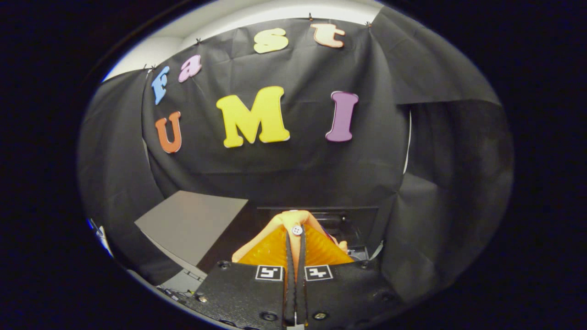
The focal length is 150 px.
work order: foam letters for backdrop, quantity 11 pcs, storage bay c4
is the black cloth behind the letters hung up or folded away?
hung up
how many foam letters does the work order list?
11 pcs
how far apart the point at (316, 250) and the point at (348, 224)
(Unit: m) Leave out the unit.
0.351
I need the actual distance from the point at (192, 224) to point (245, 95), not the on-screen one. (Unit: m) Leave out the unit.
0.669
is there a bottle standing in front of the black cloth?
no, there isn't
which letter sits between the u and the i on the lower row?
the yellow m is between the u and the i.
